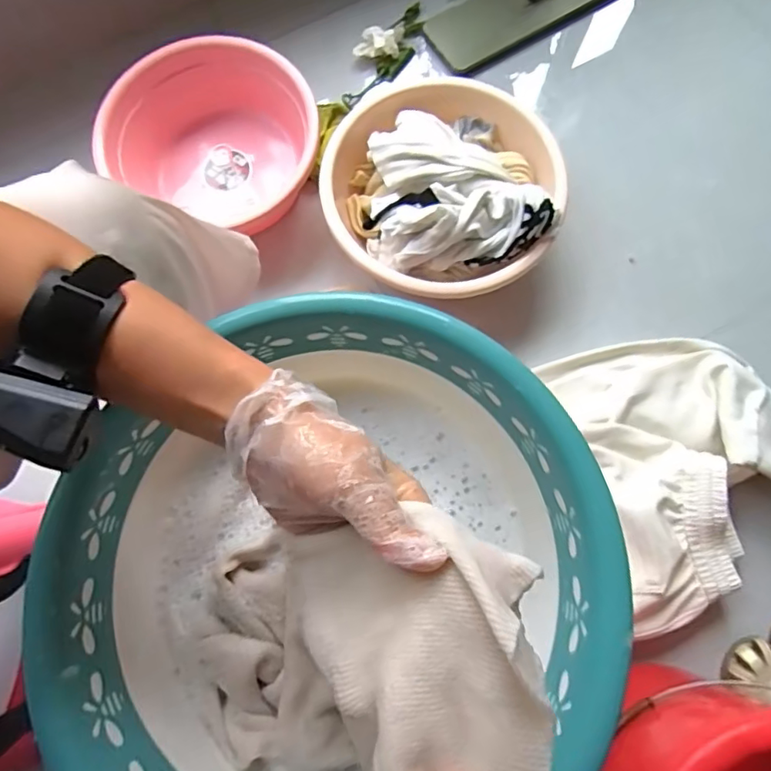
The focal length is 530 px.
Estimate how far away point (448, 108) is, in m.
0.685
